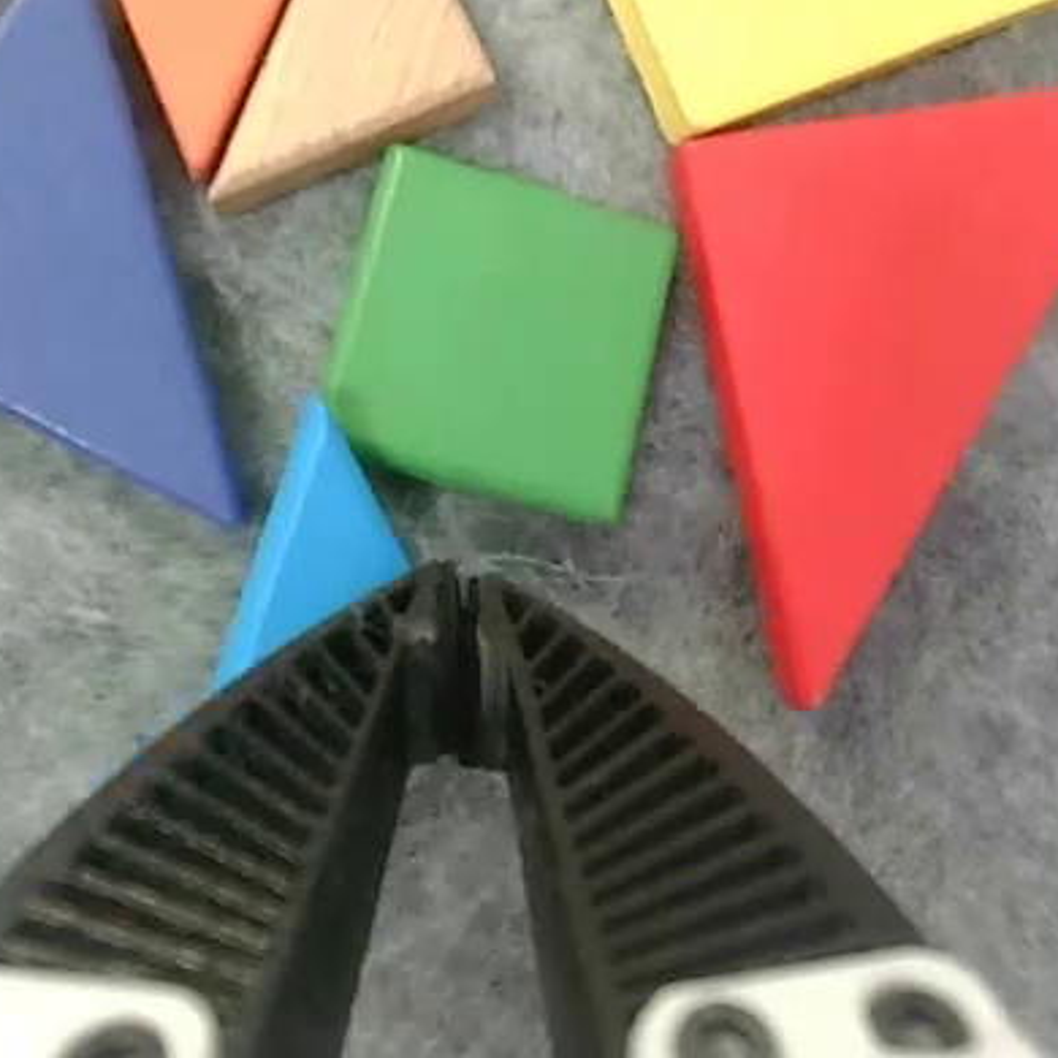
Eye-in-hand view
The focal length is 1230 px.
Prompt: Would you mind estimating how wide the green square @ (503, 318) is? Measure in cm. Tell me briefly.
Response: The true width of the green square @ (503, 318) is 3.4 centimetres.

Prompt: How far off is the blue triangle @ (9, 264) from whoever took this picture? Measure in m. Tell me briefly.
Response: The depth of the blue triangle @ (9, 264) is 0.122 metres.

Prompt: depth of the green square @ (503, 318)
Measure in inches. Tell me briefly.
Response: The distance between the lens and the green square @ (503, 318) is 5.3 inches.

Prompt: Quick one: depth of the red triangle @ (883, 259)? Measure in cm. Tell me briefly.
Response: From the viewpoint of this photo, the red triangle @ (883, 259) is 14.2 centimetres away.

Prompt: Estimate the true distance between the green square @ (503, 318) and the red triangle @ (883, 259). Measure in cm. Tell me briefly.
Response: The Euclidean distance from the green square @ (503, 318) to the red triangle @ (883, 259) measures 4.5 centimetres.

